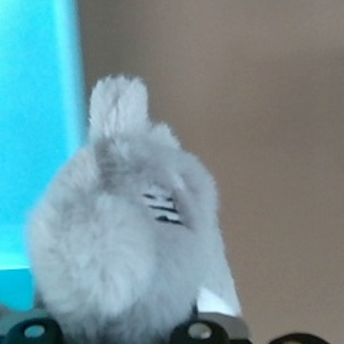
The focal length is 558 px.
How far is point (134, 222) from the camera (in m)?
0.123
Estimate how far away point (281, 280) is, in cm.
46.6
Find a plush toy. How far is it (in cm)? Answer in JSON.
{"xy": [121, 231], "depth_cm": 12.1}
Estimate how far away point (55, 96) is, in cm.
42.6
